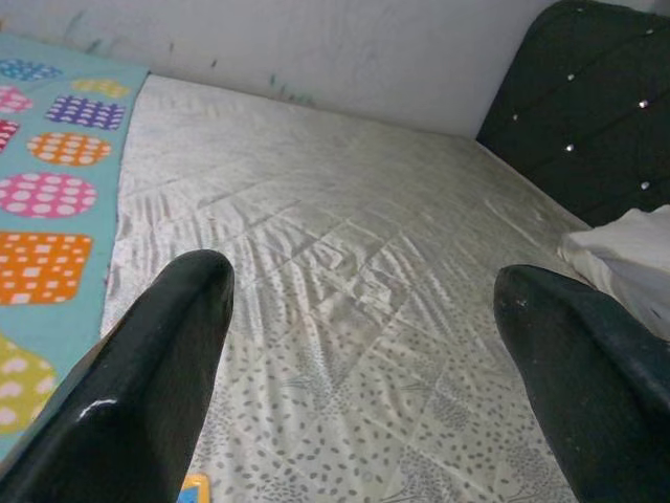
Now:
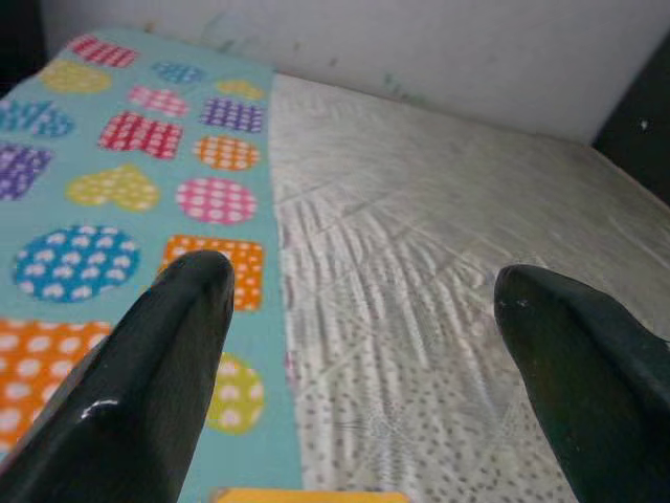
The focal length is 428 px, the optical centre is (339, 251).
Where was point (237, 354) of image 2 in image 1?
[28, 347]
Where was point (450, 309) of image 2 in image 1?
[300, 289]
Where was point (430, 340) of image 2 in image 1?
[271, 319]
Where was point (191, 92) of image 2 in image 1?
[39, 90]
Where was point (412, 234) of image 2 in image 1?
[273, 220]
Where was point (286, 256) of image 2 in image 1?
[121, 246]
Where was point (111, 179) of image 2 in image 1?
out of view
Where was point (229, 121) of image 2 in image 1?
[82, 118]
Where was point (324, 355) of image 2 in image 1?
hidden
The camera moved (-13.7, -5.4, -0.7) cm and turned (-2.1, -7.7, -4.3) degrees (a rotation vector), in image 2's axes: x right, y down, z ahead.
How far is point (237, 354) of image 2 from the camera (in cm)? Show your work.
Same point in image 1: (28, 347)
Lens distortion: small
With the camera's turn undone = (28, 347) rotated by (2.1, 7.7, 4.3) degrees = (105, 304)
Shift in x = 105 − 237 = -132 px
Pixels from centre = 105 − 339 = -234 px
Depth = (focal length × move right − pixels from centre × move ahead) / shift = (428 × (-13.7) − (-234) × (-0.7)) / (-132) = (-5863.6 − 163.8) / (-132) = -6027.4 / (-132) = 45.7 cm
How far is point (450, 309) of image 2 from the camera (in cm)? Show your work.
Same point in image 1: (300, 289)
Lens distortion: small
With the camera's turn undone = (300, 289) rotated by (2.1, 7.7, 4.3) degrees = (355, 272)
Shift in x = 355 − 450 = -95 px
Pixels from centre = 355 − 339 = 16 px
Depth = (focal length × move right − pixels from centre × move ahead) / shift = (428 × (-13.7) − 16 × (-0.7)) / (-95) = (-5863.6 − (-11.2)) / (-95) = -5852.4 / (-95) = 61.6 cm
